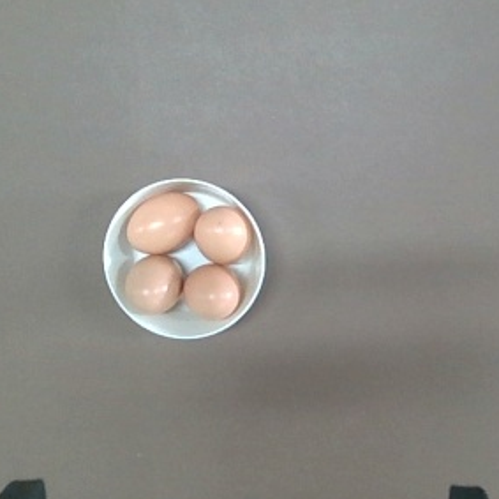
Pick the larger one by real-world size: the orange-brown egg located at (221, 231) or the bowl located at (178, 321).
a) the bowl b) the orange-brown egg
a
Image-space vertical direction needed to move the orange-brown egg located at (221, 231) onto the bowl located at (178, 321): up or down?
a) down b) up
a
